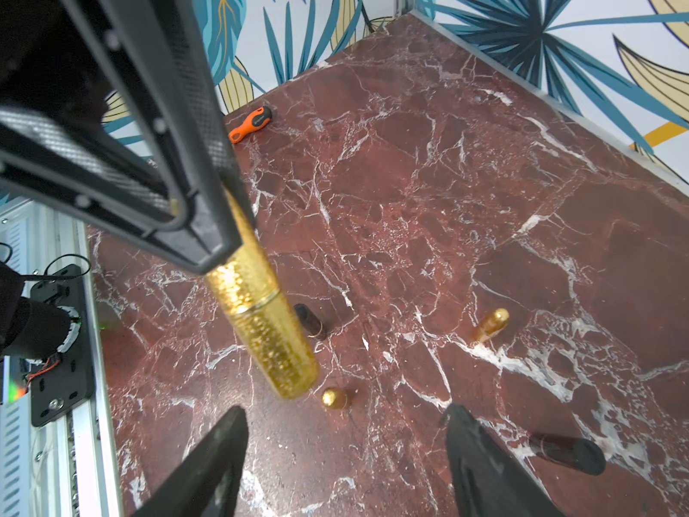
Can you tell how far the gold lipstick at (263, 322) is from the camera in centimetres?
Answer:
9.0 cm, roughly.
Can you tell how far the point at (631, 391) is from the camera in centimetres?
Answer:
27.7 cm, roughly.
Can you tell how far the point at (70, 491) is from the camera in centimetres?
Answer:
31.6 cm, roughly.
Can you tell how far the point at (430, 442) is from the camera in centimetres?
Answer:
28.5 cm, roughly.
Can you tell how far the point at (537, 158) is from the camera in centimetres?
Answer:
39.8 cm, roughly.
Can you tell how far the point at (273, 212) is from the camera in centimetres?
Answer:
43.1 cm, roughly.
